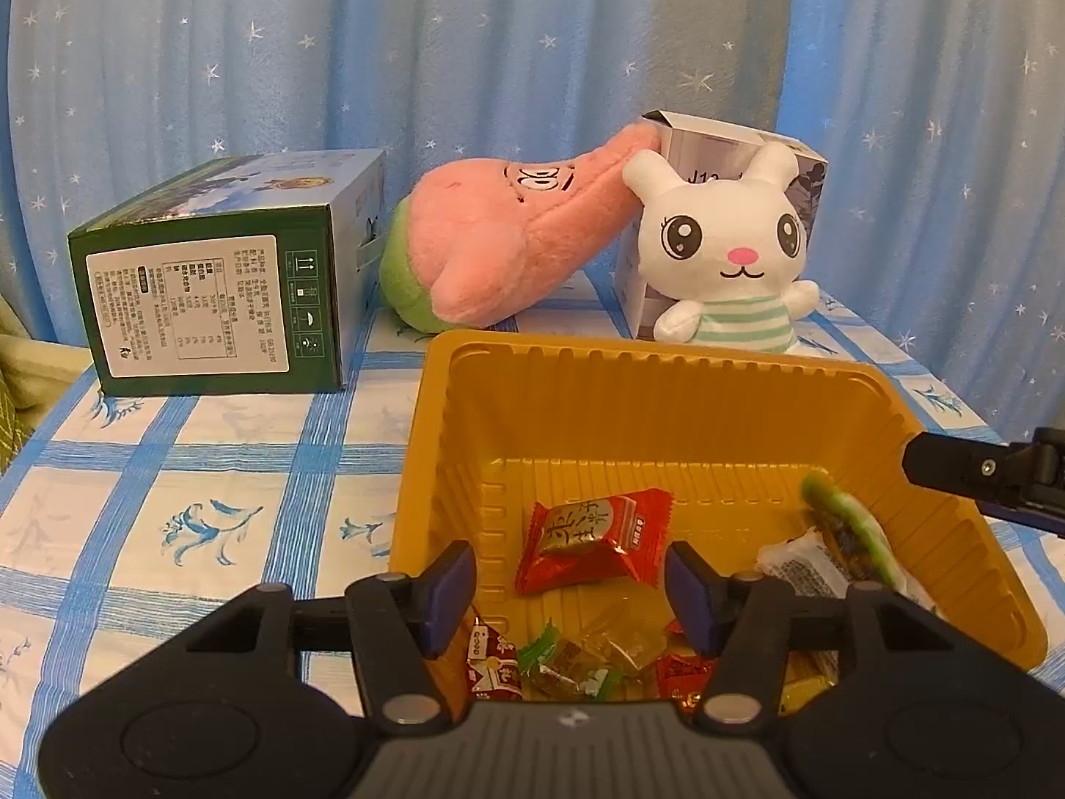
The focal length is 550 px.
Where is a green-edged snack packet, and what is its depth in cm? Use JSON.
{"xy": [851, 535], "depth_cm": 25.5}
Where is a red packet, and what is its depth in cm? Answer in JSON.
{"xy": [595, 543], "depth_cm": 22.3}
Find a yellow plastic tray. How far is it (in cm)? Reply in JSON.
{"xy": [646, 396], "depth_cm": 29.3}
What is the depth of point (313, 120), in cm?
54.8
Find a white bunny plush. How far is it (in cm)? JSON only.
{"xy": [727, 257], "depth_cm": 33.1}
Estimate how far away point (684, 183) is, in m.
0.35
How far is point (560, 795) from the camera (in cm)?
4.6
